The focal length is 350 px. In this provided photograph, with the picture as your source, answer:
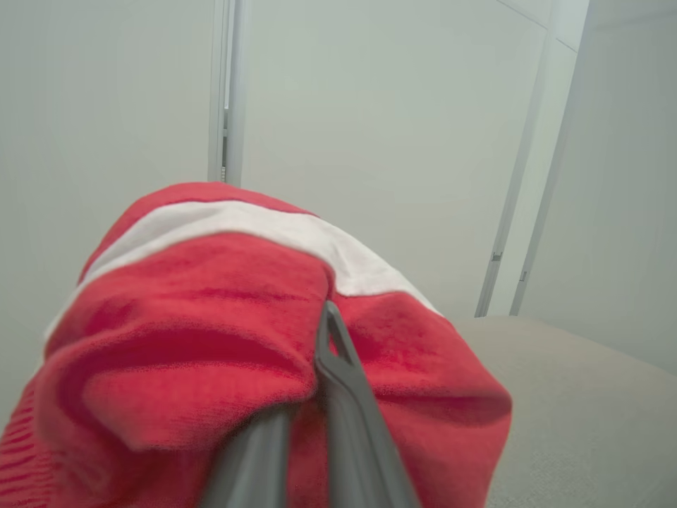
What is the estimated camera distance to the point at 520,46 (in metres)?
1.02

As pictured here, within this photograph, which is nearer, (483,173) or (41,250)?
(41,250)

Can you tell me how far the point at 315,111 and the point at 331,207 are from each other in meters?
0.24

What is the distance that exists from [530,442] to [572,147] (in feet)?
2.65

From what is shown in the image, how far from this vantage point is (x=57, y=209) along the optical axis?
1.945ft

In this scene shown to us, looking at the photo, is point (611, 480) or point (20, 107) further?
point (20, 107)

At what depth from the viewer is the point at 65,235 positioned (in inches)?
24.13

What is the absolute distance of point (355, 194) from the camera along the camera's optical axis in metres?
0.95

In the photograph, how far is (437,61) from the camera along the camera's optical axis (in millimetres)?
931

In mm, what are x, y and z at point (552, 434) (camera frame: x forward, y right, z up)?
(420, 248, -210)

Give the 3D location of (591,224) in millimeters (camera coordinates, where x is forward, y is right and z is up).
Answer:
(896, 615, 72)

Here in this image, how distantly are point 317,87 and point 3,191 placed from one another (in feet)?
2.15

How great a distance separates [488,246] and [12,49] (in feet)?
4.26

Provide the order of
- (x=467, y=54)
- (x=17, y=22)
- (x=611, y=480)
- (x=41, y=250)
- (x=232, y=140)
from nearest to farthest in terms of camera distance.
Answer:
(x=611, y=480), (x=17, y=22), (x=41, y=250), (x=232, y=140), (x=467, y=54)

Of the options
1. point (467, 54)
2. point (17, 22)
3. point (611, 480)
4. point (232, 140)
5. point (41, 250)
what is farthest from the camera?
point (467, 54)

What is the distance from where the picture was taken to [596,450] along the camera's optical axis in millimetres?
410

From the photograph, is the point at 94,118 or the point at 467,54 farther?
the point at 467,54

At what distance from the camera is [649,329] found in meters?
0.78

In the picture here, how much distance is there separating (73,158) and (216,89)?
1.021 ft

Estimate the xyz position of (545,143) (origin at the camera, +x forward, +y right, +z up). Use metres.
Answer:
(1.091, 0.618, 0.332)

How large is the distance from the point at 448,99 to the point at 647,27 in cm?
42.9

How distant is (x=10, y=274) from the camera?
57.6 cm

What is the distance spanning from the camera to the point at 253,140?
2.476 ft
